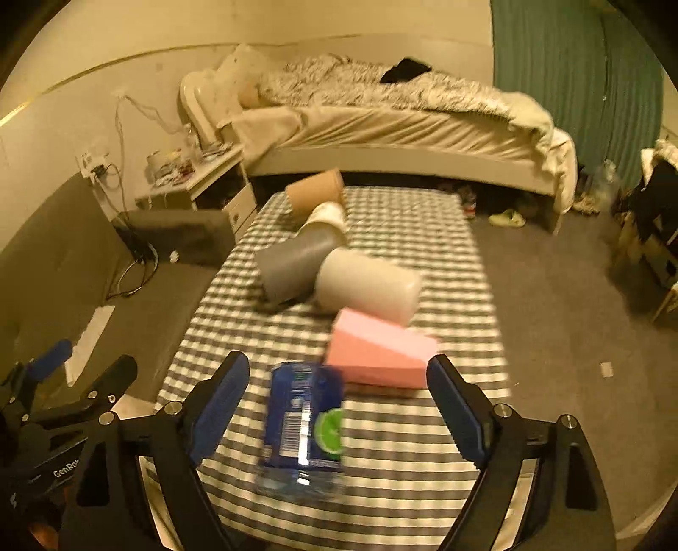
[request] Seen from the camera, which is farther off, pixel [406, 353] or pixel [169, 437]? Reply in plain English.
[reply] Looks like pixel [406, 353].
[request] Please report the distance between the lens and pixel [395, 394]. (in cm) Reply in plain English.
[reply] That's 23.8 cm.
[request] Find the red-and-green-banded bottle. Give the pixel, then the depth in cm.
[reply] I can't answer that: there isn't a red-and-green-banded bottle in the photo.
